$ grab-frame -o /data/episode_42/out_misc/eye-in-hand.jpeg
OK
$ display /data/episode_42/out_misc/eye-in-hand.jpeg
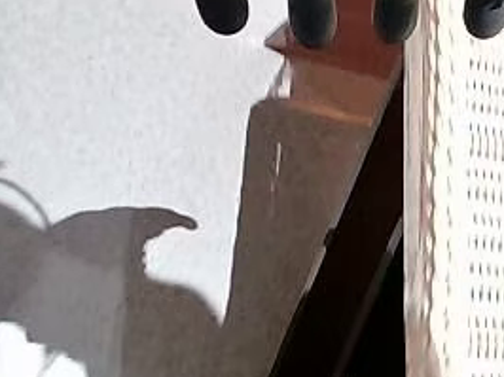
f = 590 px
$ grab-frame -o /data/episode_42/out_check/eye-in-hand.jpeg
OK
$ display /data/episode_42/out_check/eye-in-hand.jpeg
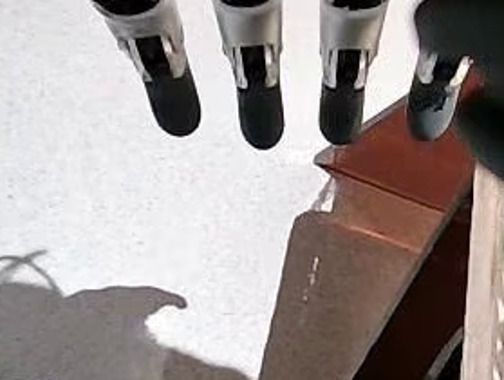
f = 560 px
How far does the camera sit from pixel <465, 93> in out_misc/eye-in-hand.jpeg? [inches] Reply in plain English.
The depth is 11.8 in.
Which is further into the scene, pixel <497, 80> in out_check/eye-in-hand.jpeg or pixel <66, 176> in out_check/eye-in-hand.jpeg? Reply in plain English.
I think pixel <66, 176> in out_check/eye-in-hand.jpeg.
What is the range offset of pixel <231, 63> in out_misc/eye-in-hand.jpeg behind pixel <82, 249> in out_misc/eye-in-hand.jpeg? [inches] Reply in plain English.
My estimate is 4.1 in.
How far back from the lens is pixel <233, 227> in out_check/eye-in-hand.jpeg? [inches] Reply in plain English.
Roughly 25.9 in from the viewpoint.
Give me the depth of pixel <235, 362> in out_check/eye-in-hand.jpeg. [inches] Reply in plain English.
Looks like 23.4 in.
